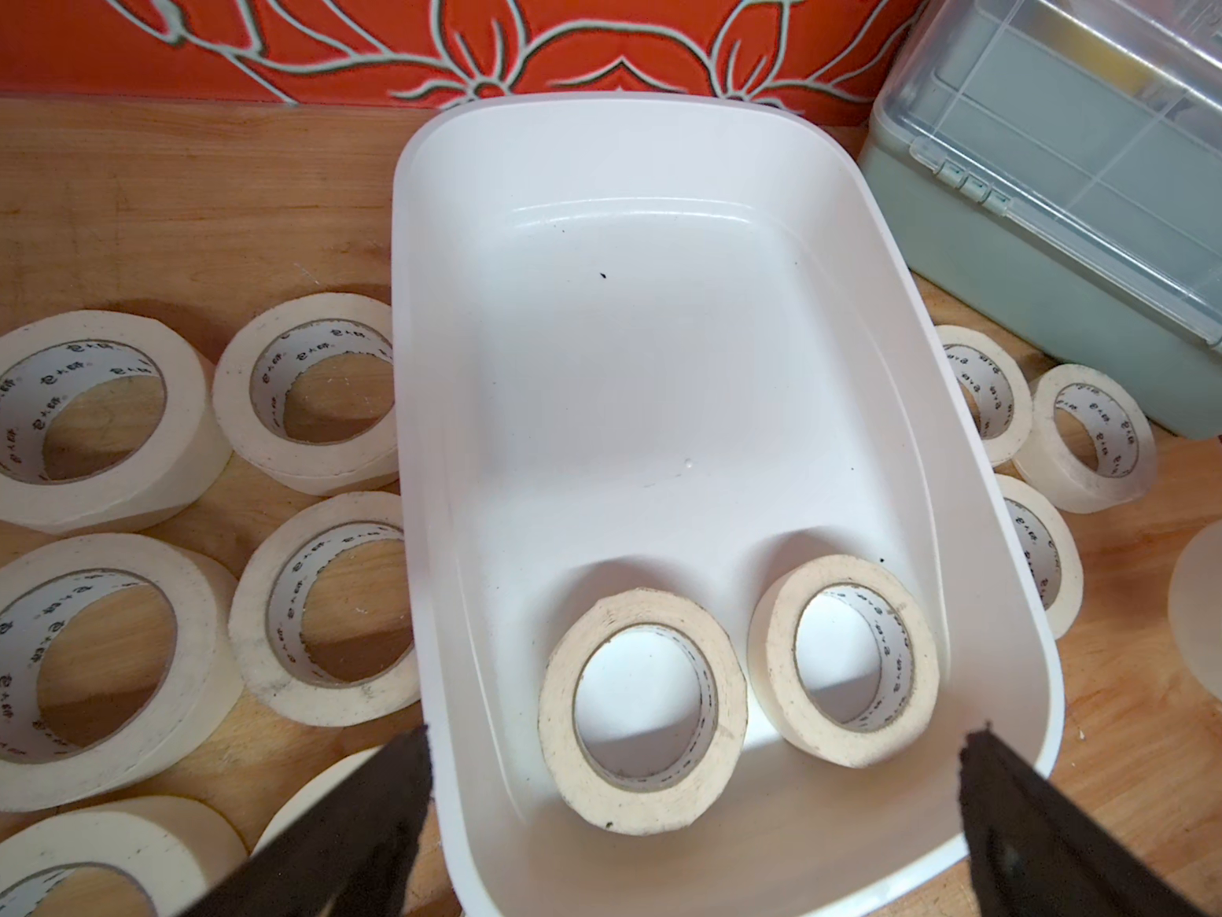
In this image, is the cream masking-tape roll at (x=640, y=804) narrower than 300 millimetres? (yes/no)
Yes
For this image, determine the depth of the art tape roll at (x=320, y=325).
332 millimetres
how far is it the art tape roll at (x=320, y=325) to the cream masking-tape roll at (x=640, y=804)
325 millimetres
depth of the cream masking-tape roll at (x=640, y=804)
271 millimetres
